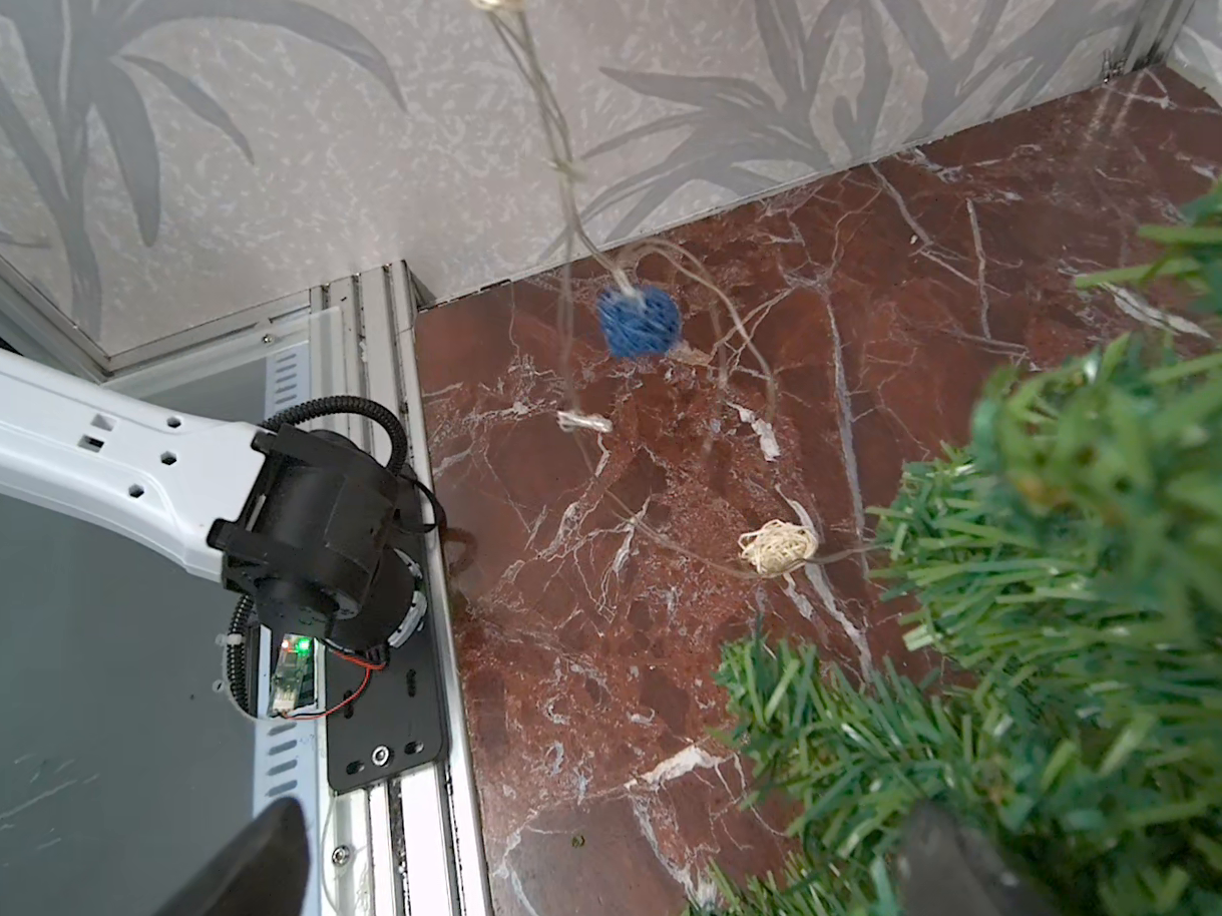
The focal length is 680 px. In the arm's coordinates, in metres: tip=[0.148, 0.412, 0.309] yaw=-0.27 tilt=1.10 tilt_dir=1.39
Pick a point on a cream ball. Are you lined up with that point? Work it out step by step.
Cream ball: pixel (777, 548)
Spot straight below the gripper: (691, 912)
Offset right in the image ~ 0.060 m
Offset up in the image ~ 0.185 m
Image right, in the arm's axes = (cos(yaw), sin(yaw)) = (cos(-0.27), sin(-0.27)) = (0.964, -0.267)
Image up, in the arm's axes = (-sin(yaw), cos(yaw)) = (0.267, 0.964)
Move = offset right * image right + offset up * image up = 0.060 * (0.964, -0.267) + 0.185 * (0.267, 0.964) = (0.107, 0.162) m
New position = tip + move = (0.148, 0.412) + (0.107, 0.162) = (0.255, 0.574) m
Length of the move = sqrt(0.107**2 + 0.162**2) = 0.194 m
Lined up (within 0.02 m)? 0.194 >= 0.02, so no
